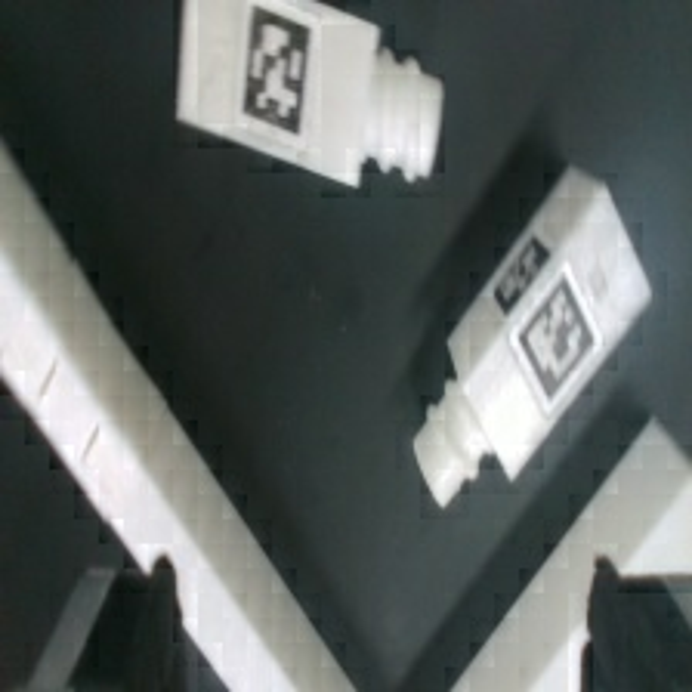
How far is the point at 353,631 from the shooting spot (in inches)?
9.32

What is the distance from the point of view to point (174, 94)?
0.194m

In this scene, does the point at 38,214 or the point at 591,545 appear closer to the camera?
the point at 38,214

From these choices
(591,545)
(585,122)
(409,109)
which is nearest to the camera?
(409,109)

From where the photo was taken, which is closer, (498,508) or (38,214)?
(38,214)

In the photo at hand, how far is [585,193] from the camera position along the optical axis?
18.0 centimetres

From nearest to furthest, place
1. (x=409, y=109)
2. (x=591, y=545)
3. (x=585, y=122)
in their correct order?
(x=409, y=109) → (x=585, y=122) → (x=591, y=545)

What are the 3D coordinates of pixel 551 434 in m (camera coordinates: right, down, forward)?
(0.089, 0.023, 0.218)

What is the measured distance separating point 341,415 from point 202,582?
6.9 cm

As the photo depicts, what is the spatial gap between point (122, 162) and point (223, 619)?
11.3 cm

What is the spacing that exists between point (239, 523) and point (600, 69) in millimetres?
181

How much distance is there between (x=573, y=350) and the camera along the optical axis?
0.181 meters

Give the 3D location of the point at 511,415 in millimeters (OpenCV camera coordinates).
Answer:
(61, 16, 186)

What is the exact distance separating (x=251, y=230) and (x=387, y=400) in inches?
2.82

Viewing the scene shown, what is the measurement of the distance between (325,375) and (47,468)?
0.423ft

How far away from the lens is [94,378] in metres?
0.187

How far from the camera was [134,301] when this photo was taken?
0.686 ft

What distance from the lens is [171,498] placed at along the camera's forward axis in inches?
7.62

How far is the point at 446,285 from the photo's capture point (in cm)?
20.6

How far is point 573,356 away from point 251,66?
129 millimetres

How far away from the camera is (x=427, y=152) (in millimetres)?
174

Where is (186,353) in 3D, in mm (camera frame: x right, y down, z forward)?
(-72, 3, 213)
